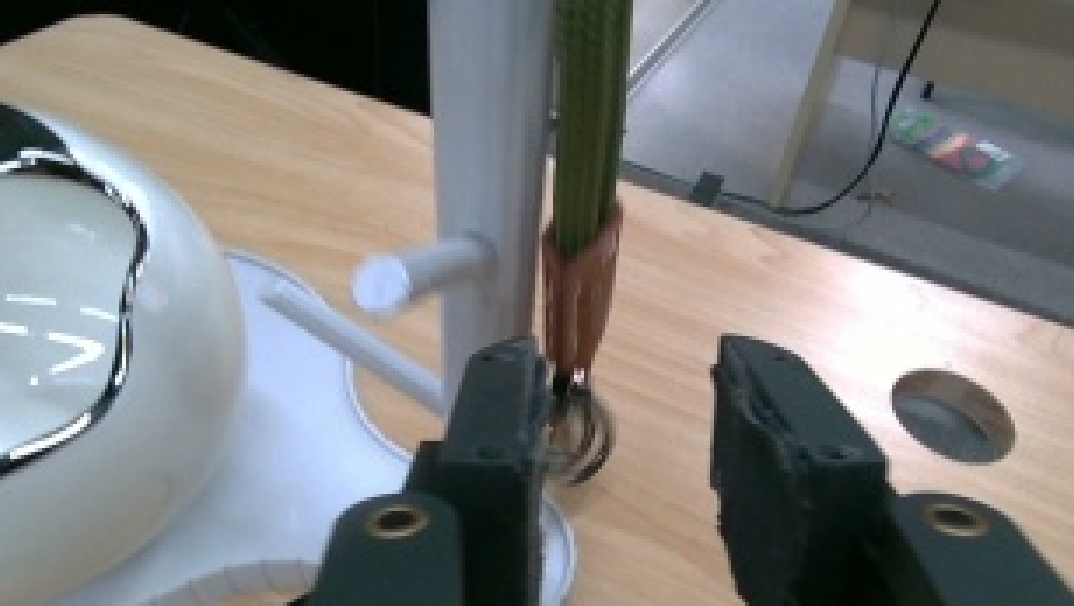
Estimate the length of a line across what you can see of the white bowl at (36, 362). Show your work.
Actual size ≈ 10.5 cm
Opposite edges: (36, 159), (36, 600)
Size in pixels = 600 - 159 = 441 px
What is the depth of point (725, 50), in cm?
208.7
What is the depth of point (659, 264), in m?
0.360
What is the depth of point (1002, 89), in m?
1.235
